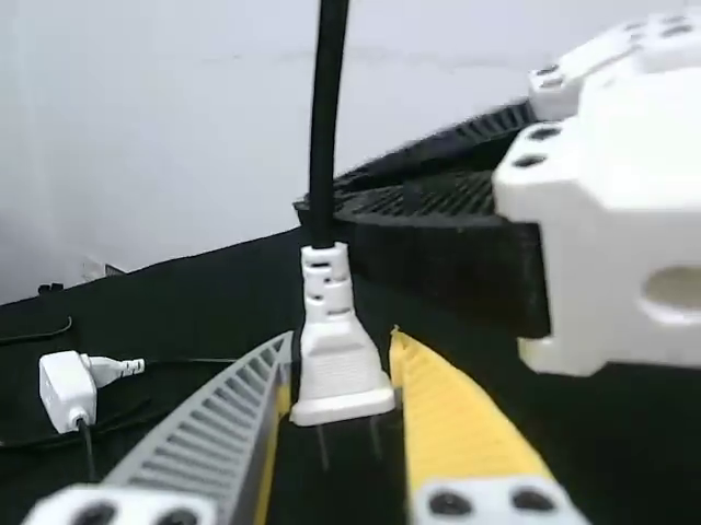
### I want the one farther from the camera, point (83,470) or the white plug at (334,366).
point (83,470)

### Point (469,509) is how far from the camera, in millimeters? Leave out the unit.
71

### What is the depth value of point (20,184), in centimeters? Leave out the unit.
123.2

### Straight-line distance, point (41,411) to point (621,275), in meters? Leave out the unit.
0.328

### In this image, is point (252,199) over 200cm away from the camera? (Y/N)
N

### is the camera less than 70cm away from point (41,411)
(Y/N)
Y

